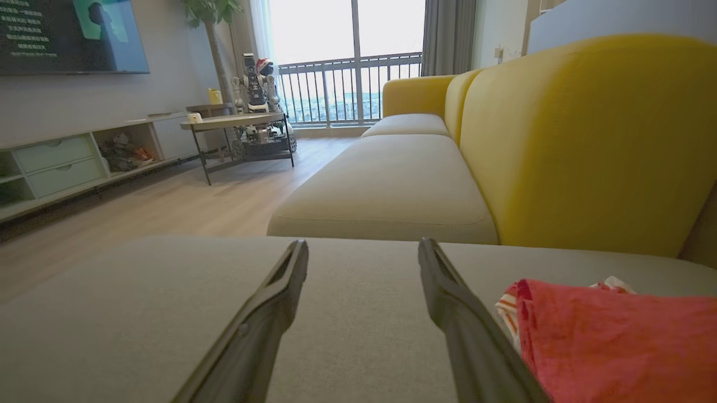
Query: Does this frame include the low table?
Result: yes
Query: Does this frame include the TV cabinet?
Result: yes
